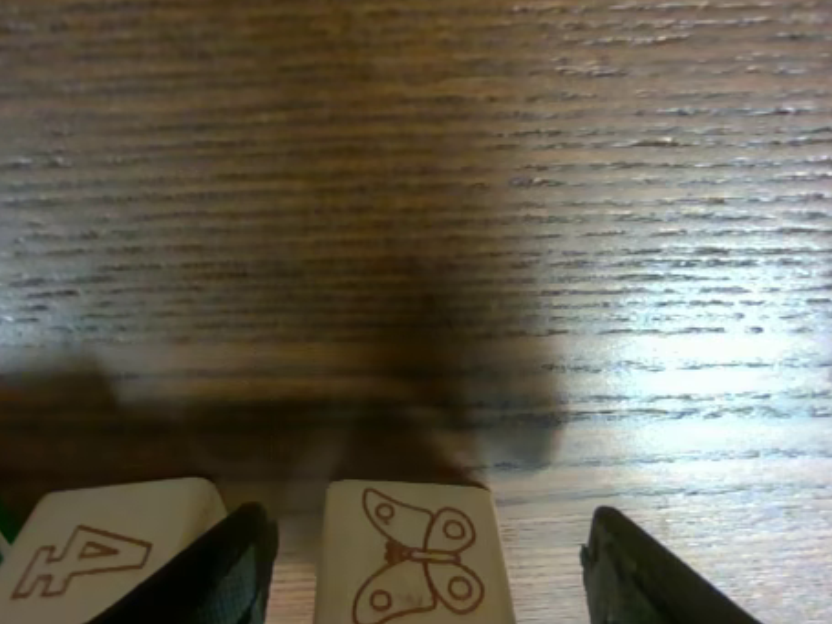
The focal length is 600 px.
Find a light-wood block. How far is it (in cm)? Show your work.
Position in the image: (414, 579)
Endpoints: (320, 565), (503, 565)
Span in pixels = 503 - 320 = 183 px
Real span ≈ 2.7 cm
Depth = focal length * real span / span in pixels = 600 * 2.7 / 183 = 8.9 cm
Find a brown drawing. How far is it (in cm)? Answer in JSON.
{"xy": [99, 551], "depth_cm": 8.7}
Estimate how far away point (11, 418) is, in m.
0.093
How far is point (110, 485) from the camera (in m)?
0.099
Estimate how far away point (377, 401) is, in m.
0.095
